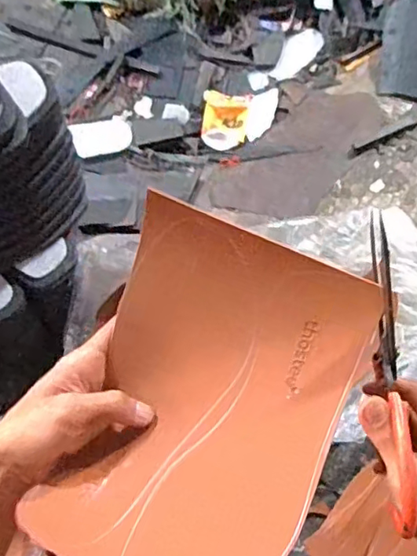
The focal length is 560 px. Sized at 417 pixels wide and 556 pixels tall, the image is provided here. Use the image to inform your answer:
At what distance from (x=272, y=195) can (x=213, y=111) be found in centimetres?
18.4

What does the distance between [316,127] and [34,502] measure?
2.234 ft

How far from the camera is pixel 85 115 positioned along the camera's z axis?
37.26 inches

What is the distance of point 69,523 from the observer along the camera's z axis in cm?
34.7

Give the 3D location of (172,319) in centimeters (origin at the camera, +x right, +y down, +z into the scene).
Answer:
(-2.5, 3.1, 39.6)

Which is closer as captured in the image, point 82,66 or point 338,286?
point 338,286

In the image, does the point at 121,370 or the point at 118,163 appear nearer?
the point at 121,370

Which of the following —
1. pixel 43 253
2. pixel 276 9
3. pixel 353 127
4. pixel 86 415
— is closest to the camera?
pixel 86 415

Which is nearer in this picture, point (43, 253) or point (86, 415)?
point (86, 415)

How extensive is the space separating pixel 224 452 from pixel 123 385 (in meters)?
0.089

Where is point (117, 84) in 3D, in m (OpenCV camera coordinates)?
(-0.140, -0.296, 0.969)

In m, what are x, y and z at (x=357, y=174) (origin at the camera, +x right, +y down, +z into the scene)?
(0.210, -0.138, 0.798)

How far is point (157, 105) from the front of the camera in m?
0.948

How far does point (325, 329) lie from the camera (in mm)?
376

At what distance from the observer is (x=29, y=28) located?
1.031 m

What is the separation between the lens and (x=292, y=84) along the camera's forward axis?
0.944 meters

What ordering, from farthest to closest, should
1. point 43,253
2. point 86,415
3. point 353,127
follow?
point 353,127, point 43,253, point 86,415

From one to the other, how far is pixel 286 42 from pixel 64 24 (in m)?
0.367

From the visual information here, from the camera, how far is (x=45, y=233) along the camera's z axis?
65.4 cm

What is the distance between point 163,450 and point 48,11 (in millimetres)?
890

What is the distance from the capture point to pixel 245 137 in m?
0.899

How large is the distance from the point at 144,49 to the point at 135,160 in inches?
8.36

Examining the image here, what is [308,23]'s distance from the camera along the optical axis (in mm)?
980
